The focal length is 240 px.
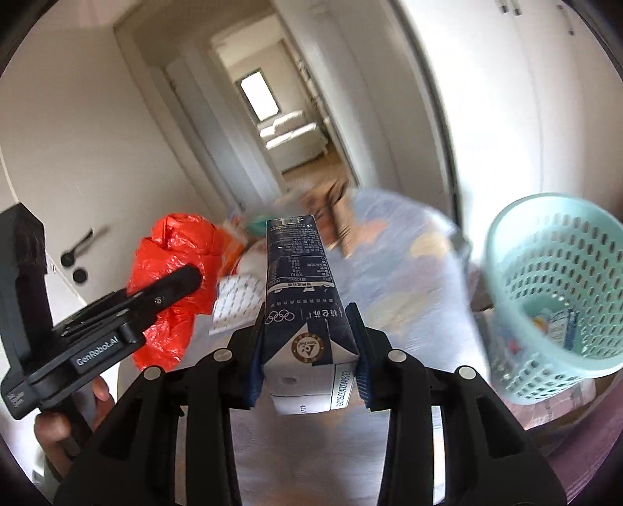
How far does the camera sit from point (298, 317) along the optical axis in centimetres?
9.9

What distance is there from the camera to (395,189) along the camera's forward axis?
1112mm

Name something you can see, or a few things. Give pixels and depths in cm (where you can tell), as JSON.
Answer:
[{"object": "brown paper bag", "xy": [334, 217]}, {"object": "patterned white napkin", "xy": [236, 299], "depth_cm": 29.3}, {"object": "dark blue milk carton", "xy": [299, 292], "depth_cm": 11.2}]

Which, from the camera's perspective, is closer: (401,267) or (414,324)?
(414,324)

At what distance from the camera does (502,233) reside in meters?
0.232

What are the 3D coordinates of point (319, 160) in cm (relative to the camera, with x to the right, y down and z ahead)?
(13.3, -143.0, 356.4)

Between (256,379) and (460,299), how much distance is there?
7.50 inches

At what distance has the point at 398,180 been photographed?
1.084m

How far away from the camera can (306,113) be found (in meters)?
4.461

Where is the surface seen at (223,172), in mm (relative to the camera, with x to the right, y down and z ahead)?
(-922, -846, 2326)

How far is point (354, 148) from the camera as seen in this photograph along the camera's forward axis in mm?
1001

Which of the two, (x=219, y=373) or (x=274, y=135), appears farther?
(x=274, y=135)

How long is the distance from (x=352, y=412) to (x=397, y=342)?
0.068 meters

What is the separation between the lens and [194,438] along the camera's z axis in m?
0.042

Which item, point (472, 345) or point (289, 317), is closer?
point (289, 317)

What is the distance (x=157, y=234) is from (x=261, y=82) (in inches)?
219.52

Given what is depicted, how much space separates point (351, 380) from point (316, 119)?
193.88 inches

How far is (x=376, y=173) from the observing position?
3.497ft
